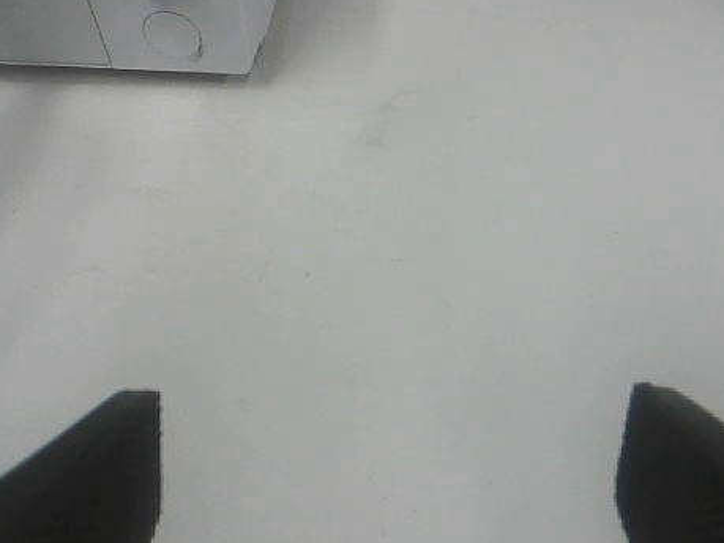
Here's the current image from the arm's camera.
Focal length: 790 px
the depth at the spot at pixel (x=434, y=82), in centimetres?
53.2
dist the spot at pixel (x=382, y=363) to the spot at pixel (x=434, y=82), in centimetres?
22.3
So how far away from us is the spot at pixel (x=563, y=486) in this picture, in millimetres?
359
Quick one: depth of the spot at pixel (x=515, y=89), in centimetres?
52.7
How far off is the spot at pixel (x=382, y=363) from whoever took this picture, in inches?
15.8
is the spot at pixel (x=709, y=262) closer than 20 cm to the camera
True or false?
False
